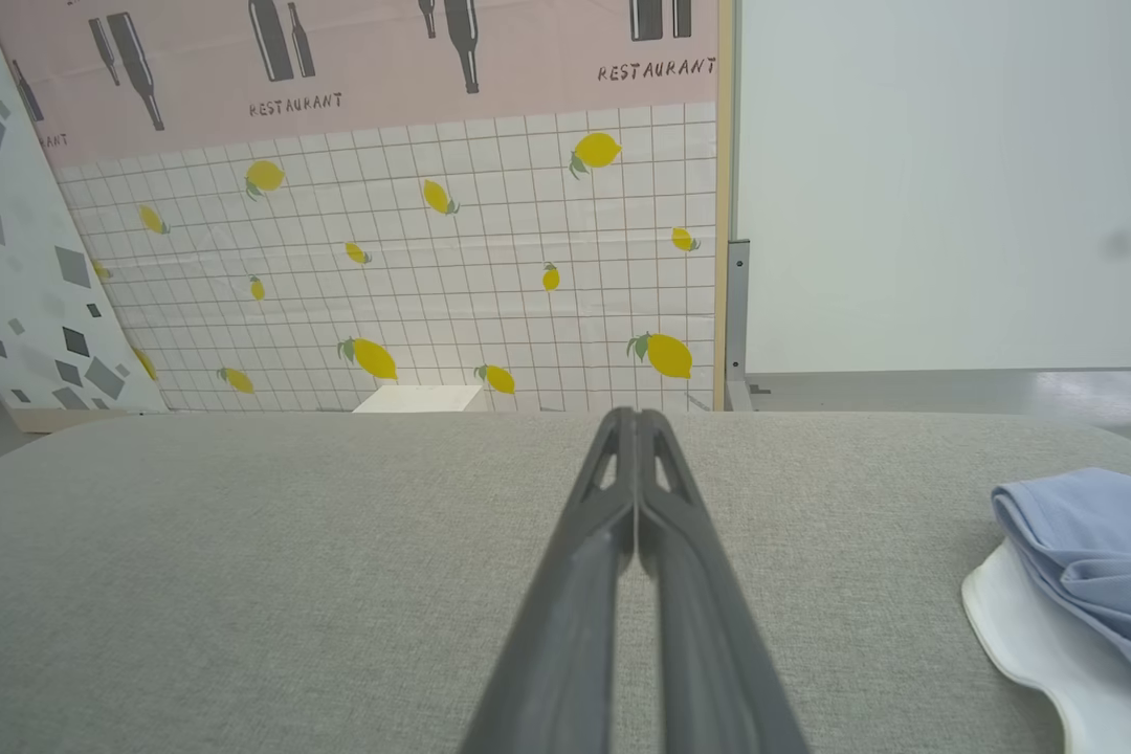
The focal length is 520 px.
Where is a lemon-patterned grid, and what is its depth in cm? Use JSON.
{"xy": [335, 258], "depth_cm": 94.1}
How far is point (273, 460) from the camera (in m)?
0.42
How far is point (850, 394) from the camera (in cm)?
112.2
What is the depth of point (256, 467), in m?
0.41
